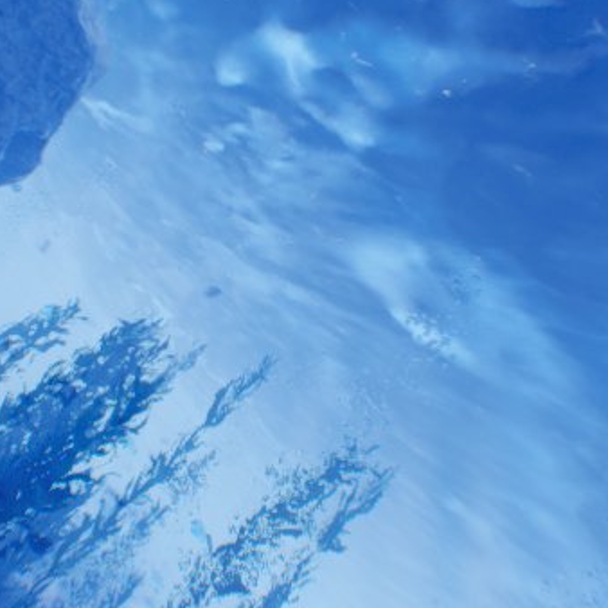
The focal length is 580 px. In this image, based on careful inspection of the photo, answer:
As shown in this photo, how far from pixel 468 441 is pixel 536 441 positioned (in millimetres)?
2690

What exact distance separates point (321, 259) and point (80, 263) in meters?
27.9

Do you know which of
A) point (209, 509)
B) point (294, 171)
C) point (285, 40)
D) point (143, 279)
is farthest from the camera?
point (209, 509)

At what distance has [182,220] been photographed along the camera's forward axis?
22827 mm

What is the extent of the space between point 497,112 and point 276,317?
44.2 ft

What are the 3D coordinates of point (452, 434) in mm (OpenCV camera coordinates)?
(4487, 3922, 18874)

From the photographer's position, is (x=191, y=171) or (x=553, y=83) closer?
(x=553, y=83)

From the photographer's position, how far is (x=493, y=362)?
49.7 feet

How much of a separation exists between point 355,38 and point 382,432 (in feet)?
49.3

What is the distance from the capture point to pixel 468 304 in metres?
14.4

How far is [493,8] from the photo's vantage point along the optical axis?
919 cm

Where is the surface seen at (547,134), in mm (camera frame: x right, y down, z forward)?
(4131, -2964, 10069)

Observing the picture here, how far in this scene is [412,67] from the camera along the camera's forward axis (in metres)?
10.9

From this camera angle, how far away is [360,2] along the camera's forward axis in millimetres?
10709

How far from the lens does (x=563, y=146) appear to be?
1004 cm

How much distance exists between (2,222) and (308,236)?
149 feet

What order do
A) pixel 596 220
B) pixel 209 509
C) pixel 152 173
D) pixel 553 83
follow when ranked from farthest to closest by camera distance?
pixel 209 509
pixel 152 173
pixel 596 220
pixel 553 83

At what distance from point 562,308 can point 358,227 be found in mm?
5210

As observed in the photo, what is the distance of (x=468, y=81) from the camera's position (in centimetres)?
1037

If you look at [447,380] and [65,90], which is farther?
[447,380]

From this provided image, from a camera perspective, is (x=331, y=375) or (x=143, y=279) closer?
(x=331, y=375)

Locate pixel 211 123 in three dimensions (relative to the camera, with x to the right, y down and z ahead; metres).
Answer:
(-2.86, -5.54, 16.86)

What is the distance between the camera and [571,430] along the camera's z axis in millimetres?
14865
